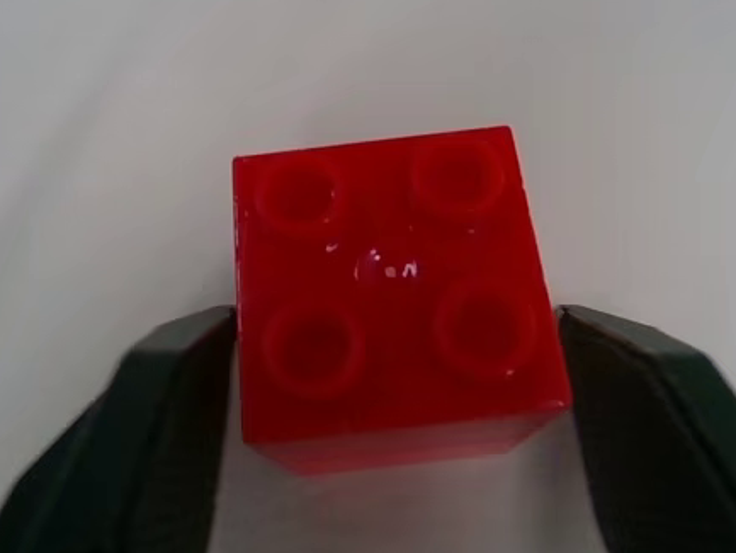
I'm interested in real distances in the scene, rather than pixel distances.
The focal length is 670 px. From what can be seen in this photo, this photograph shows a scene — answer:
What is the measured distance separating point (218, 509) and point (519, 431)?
0.141ft

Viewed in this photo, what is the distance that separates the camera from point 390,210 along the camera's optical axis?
8.5 centimetres

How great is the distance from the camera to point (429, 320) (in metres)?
0.08

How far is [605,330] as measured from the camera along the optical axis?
3.50 inches

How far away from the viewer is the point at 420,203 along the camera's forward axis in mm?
84

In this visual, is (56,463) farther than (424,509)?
No

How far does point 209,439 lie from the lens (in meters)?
0.09

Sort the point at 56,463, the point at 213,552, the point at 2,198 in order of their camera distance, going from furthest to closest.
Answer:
the point at 2,198 → the point at 213,552 → the point at 56,463

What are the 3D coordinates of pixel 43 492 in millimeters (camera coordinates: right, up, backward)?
(-31, -20, -63)

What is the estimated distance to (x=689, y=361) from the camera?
76 millimetres

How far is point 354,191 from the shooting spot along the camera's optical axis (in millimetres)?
86

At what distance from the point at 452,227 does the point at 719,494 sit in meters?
0.04

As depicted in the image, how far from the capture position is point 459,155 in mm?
88

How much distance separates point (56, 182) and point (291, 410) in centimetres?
7.3

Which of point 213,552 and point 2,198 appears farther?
point 2,198

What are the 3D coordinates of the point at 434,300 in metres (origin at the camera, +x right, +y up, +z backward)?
(0.008, -0.003, -0.081)

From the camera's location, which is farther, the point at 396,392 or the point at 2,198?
the point at 2,198

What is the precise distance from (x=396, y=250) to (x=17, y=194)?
78 millimetres

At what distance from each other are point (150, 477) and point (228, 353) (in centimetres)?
3.3

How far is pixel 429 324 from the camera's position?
8.0 centimetres

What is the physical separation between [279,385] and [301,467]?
0.068 feet

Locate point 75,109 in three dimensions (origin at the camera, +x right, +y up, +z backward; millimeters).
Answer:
(-56, 32, -127)

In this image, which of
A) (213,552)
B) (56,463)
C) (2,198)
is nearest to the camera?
(56,463)
